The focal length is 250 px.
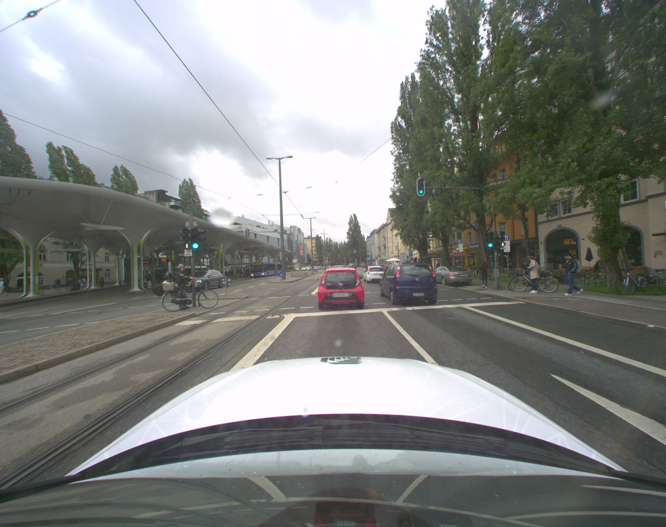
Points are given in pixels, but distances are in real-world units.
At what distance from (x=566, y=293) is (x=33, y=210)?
113 feet

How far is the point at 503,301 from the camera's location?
9843 mm

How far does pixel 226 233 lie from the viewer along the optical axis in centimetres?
3082

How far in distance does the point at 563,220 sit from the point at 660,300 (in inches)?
691

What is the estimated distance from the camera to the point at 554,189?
10.7 m

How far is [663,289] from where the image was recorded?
10494 millimetres

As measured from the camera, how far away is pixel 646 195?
1643 centimetres

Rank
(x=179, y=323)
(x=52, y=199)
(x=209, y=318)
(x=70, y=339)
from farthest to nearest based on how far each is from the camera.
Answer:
1. (x=52, y=199)
2. (x=209, y=318)
3. (x=179, y=323)
4. (x=70, y=339)

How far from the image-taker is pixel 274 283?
2472cm

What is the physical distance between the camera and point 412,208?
3127 cm

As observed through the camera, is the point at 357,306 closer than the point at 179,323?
No

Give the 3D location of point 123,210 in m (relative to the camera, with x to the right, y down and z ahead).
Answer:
(-16.75, -3.99, 19.48)

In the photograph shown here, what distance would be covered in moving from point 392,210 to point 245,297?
32.0m

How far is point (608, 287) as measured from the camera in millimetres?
10950

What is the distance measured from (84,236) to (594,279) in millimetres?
47897

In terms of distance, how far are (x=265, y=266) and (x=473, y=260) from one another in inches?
1430

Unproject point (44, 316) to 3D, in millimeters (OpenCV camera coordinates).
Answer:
(-11975, 2197, 10174)

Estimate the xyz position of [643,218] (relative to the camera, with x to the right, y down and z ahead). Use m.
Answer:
(20.46, -2.88, 16.69)

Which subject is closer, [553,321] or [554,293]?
[553,321]

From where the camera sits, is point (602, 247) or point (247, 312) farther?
point (602, 247)

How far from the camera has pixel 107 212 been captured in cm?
1981

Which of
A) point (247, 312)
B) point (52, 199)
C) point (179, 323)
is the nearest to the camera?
point (179, 323)

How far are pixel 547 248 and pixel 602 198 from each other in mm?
18575
